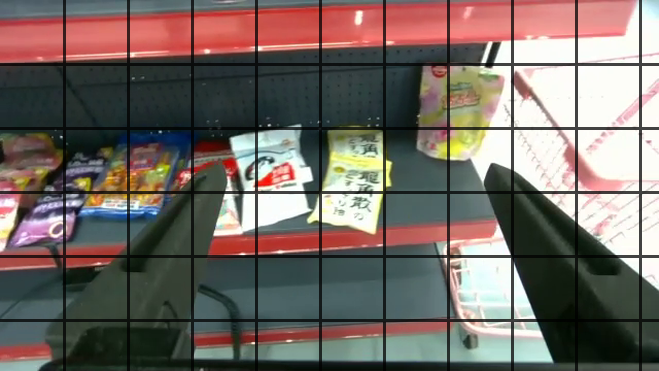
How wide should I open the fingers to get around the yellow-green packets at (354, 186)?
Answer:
approx. 12.4 centimeters
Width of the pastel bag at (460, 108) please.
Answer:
approx. 15.6 centimeters
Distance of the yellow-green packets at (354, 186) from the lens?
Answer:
approx. 70.5 centimeters
